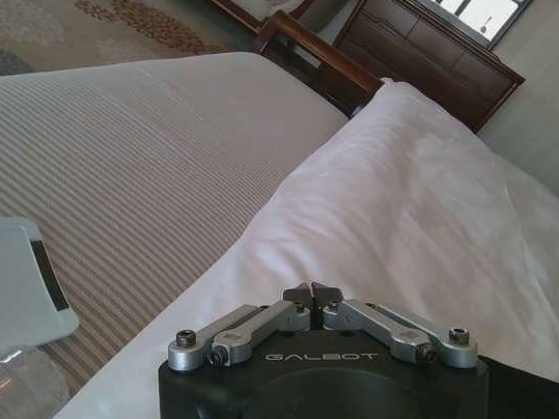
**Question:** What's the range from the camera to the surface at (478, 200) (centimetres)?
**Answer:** Around 71.1 centimetres.

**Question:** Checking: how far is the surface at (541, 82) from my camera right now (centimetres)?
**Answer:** Estimated at 284.9 centimetres.

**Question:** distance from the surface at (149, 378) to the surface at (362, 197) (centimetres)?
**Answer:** Somewhere around 31.9 centimetres.

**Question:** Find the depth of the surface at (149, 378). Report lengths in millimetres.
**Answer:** Around 235 millimetres.

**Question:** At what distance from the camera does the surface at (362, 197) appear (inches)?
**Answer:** It's about 18.9 inches away.

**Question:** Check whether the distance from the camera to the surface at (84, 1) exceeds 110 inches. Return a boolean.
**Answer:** false

